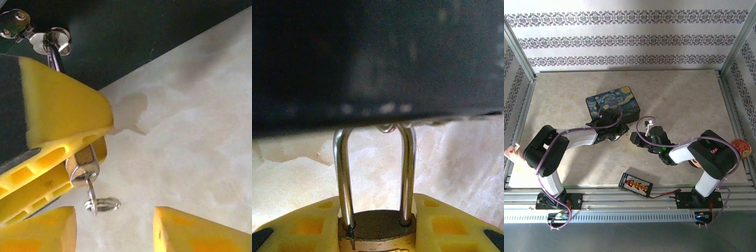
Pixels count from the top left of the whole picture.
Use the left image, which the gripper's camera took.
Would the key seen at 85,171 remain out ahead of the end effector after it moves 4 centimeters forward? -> Nope.
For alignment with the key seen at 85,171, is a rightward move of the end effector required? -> Nope.
